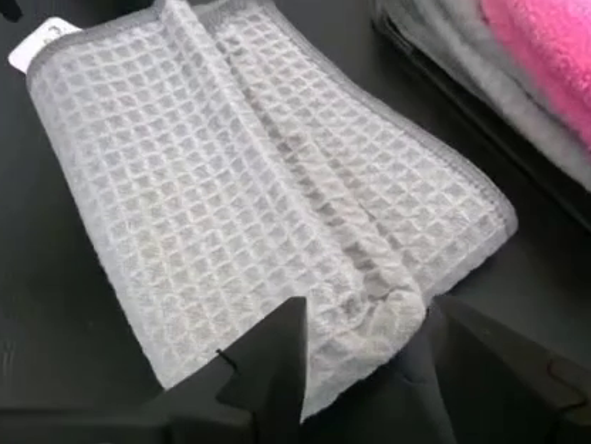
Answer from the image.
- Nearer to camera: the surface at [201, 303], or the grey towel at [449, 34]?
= surface at [201, 303]
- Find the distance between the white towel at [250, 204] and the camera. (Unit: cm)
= 16.2
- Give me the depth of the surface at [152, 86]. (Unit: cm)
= 19.1
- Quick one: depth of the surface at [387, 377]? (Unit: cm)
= 15.4
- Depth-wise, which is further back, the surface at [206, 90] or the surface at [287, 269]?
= surface at [206, 90]
